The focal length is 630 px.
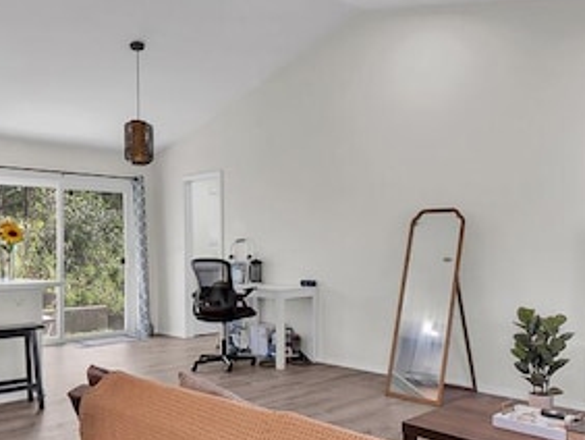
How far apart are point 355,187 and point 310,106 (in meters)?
0.98

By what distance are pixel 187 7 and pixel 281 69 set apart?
1543 millimetres

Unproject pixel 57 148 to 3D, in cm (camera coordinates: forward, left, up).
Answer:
(765, 263, 78)

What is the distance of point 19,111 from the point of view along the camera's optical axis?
6596 mm

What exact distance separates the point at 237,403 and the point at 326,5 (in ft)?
14.7

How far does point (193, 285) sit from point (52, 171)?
2.03 metres

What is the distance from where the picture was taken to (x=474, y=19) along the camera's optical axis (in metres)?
4.82

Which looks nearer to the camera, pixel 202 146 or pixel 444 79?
pixel 444 79

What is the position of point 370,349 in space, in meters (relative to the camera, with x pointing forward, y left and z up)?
(5.58, -0.72, -1.18)

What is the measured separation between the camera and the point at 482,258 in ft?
15.4

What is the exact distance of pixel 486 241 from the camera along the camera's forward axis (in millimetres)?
4666

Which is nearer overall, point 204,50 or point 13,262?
point 204,50

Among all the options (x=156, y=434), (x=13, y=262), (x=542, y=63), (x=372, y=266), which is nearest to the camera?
(x=156, y=434)

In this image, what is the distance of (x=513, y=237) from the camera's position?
4500mm

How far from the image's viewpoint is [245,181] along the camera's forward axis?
22.8ft

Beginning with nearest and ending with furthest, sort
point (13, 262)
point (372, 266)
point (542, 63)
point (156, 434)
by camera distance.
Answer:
point (156, 434), point (542, 63), point (372, 266), point (13, 262)

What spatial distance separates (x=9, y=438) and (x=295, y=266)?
3071 millimetres

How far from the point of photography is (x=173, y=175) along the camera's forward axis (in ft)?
26.4

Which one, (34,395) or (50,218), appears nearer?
(34,395)

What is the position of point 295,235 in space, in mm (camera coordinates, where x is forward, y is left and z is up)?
(6359, -60, -172)

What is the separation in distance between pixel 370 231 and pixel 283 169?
1332 millimetres

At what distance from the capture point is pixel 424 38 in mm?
5146

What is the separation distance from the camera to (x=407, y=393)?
15.4 ft
